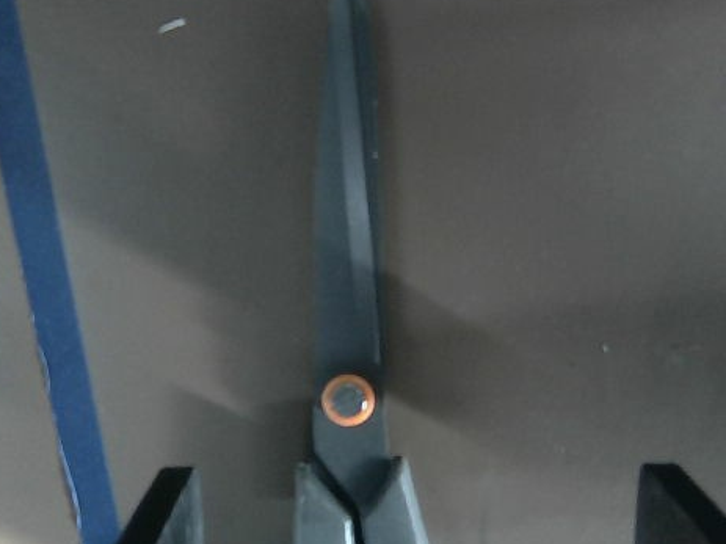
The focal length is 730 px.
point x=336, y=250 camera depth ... 14.6 centimeters.
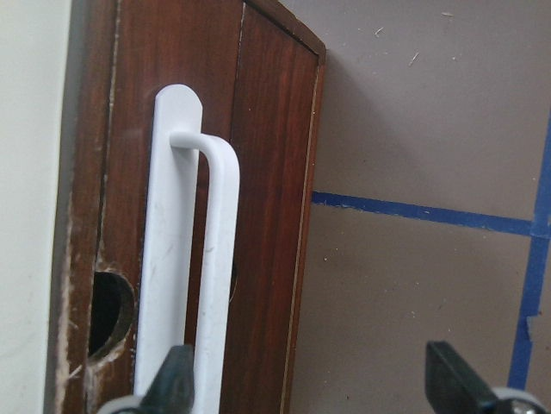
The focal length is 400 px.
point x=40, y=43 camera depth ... 13.6 centimeters.
